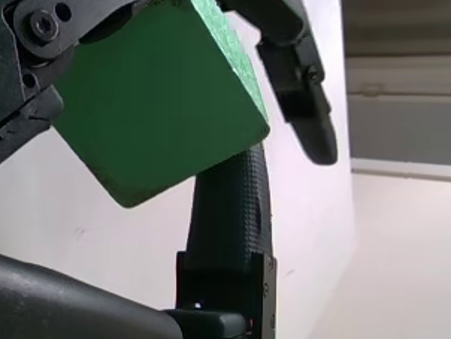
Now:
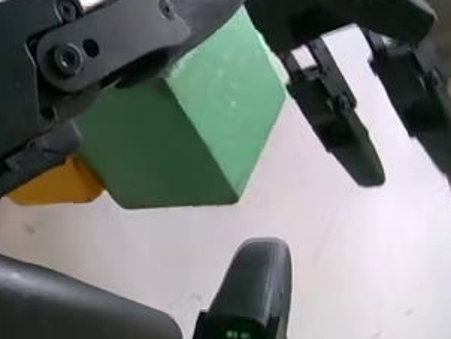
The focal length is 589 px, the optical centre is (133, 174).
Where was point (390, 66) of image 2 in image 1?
[274, 54]
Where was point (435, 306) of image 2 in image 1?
[314, 268]
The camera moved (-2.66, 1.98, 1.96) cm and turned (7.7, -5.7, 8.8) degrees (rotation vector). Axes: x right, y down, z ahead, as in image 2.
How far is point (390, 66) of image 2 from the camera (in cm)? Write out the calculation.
Match in image 1: (274, 54)
Lens distortion: small
With the camera's turn undone = (274, 54) rotated by (-7.7, 5.7, -8.8) degrees = (320, 108)
Disparity in x = 320 - 390 = -70 px
Pixels from centre = 320 - 133 = 187 px
Depth = (focal length × move right - pixels from centre × move ahead) / disparity = (589 × (-2.66) - 187 × 1.96) / (-70) = (-1566.74 - 366.52) / (-70) = -1933.26 / (-70) = 27.6 cm
